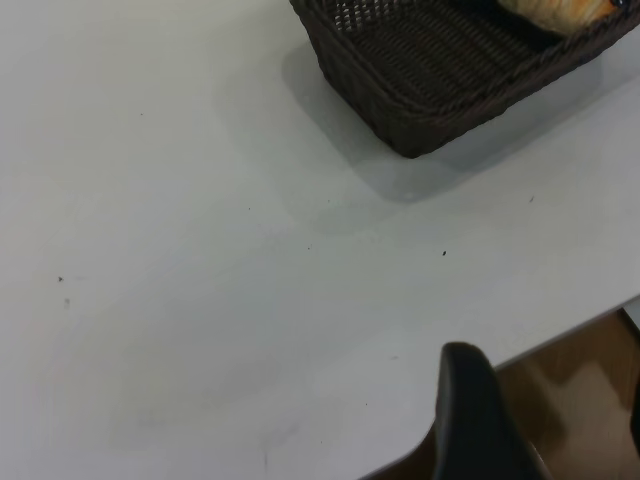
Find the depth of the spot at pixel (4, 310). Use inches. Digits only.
18.2
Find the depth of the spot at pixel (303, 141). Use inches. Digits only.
20.6
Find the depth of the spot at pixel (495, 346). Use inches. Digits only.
17.2
